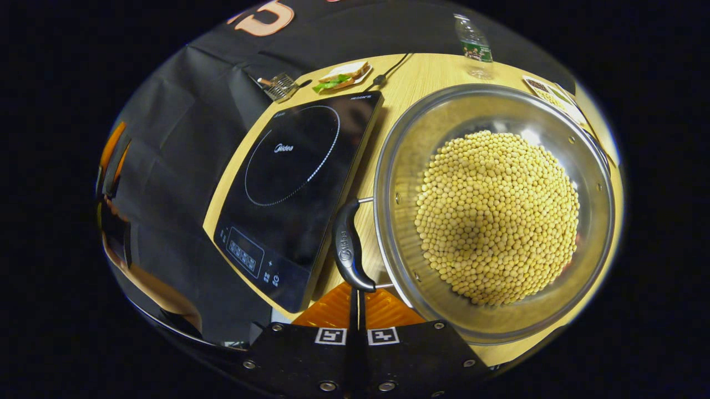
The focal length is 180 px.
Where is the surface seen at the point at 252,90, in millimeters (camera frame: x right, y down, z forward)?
(-499, -616, 571)

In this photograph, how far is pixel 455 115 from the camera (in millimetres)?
160

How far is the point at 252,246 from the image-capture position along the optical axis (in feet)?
0.629

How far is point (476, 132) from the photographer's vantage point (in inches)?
6.51

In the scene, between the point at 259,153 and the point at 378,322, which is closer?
the point at 378,322

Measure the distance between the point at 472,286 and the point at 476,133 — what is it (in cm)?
19.2

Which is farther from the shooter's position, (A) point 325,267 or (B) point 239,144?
(B) point 239,144

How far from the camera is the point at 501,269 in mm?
115

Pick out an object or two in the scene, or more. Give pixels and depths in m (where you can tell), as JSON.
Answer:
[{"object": "wire holder", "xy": [280, 86]}, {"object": "cable", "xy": [394, 66]}, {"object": "plate", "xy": [361, 78], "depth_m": 0.320}, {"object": "small snack tray", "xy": [546, 93]}, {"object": "water bottle", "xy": [471, 44]}, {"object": "black induction cooktop", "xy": [294, 166], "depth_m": 0.210}]

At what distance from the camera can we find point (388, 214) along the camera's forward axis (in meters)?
0.137

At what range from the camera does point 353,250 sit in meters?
0.119

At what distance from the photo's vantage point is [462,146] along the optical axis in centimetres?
17.1

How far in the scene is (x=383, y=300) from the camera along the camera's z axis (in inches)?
3.92

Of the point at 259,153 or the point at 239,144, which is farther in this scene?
the point at 239,144

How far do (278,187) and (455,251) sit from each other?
0.214m

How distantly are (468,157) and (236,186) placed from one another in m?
0.355

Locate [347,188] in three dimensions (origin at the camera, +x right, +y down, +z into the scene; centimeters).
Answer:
(-0.9, -1.8, 17.8)

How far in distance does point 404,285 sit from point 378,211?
67mm
